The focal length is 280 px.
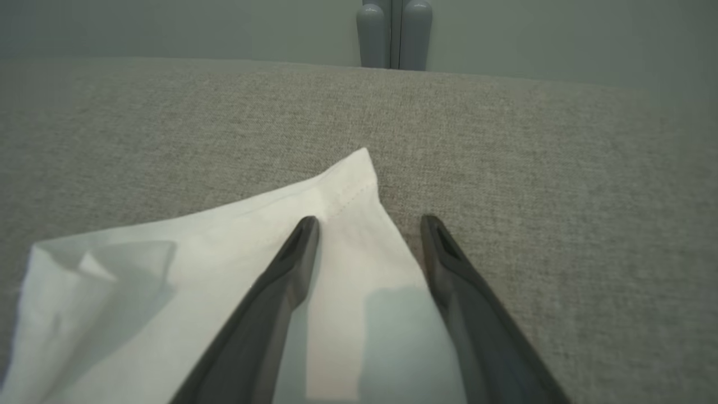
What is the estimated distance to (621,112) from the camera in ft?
0.393

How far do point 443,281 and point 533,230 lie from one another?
3.9 cm

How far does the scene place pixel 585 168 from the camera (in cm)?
10.2

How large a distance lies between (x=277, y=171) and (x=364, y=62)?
1.147ft

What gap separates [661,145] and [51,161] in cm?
26.0

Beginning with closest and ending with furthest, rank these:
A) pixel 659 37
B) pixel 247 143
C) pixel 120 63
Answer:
pixel 247 143 < pixel 120 63 < pixel 659 37

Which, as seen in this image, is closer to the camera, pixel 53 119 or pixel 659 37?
pixel 53 119

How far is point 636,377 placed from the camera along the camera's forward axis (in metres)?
0.071

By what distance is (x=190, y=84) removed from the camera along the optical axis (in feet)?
0.471

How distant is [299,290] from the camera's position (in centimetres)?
7.9

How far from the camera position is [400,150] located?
0.111m

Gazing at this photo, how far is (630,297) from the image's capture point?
8.1cm

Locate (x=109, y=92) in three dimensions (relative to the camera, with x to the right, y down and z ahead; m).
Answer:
(-0.133, -0.057, 0.143)

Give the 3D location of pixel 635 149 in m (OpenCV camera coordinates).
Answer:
(0.112, -0.020, 0.107)

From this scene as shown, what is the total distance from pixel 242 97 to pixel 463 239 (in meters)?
0.120

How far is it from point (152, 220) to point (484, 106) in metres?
0.142

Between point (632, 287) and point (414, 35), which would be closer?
point (632, 287)

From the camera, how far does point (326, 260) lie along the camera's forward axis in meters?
0.093

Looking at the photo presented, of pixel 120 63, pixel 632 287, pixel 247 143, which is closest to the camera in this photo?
pixel 632 287

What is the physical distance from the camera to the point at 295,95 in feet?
0.440

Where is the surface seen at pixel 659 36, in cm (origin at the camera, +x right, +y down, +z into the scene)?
(36.7, -19.9, 31.2)

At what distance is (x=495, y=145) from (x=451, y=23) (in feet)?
1.091

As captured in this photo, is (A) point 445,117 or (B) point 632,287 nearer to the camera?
(B) point 632,287
